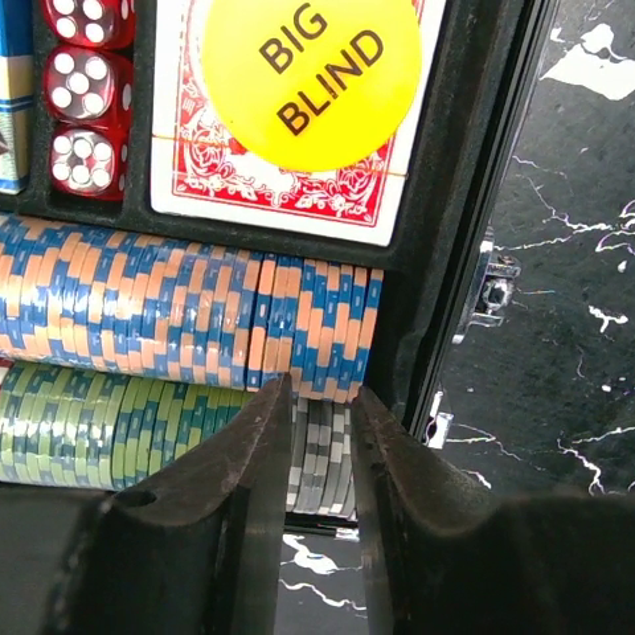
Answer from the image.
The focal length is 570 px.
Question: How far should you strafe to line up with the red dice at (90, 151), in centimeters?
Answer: 5.7 cm to the left

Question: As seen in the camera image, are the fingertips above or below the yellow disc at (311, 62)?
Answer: below

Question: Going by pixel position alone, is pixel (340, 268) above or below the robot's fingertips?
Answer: above

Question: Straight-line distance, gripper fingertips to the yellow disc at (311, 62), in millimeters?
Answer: approximately 79 mm

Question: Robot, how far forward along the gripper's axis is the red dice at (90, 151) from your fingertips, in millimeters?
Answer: approximately 42 mm

